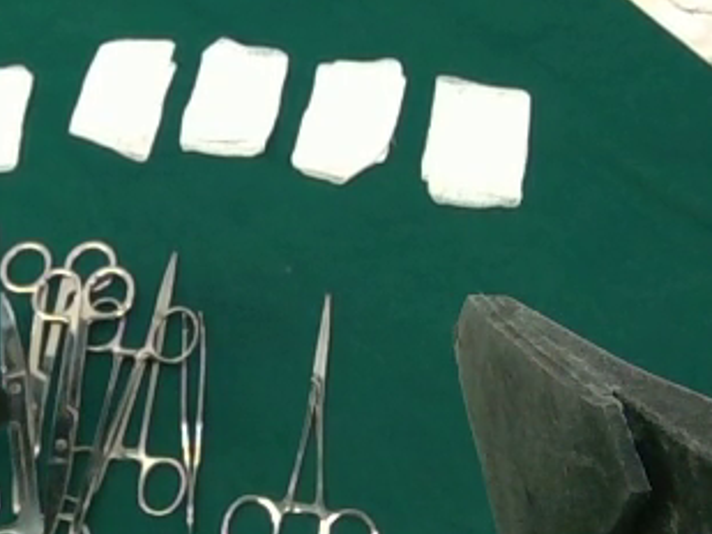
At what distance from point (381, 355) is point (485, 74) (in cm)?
16.6

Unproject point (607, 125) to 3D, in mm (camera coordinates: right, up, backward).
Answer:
(125, 72, -473)

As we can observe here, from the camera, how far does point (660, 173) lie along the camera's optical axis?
1.511 ft

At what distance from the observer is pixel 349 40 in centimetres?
50.1

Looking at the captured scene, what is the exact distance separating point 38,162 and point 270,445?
0.20 m

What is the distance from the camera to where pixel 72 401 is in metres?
0.42

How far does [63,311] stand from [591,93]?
291 millimetres

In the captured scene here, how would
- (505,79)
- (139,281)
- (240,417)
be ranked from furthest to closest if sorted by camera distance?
(505,79), (139,281), (240,417)

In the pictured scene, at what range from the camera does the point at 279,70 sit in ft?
1.62

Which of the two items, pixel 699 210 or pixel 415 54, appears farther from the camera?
pixel 415 54

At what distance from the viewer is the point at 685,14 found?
50.4cm

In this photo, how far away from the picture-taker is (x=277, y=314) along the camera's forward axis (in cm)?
43.5

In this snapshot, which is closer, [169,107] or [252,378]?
[252,378]

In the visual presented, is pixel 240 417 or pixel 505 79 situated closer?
pixel 240 417

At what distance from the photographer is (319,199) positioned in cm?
45.9

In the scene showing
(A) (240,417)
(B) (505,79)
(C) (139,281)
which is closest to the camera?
(A) (240,417)

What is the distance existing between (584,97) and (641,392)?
0.40m

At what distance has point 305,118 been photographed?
0.48 m

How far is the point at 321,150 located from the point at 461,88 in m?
0.08

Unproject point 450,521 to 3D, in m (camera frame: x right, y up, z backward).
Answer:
(0.038, -0.106, -0.394)

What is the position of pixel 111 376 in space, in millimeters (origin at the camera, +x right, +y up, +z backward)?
(-115, -52, -422)

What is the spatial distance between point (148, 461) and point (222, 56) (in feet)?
0.74

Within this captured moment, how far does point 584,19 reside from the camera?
50.3 centimetres
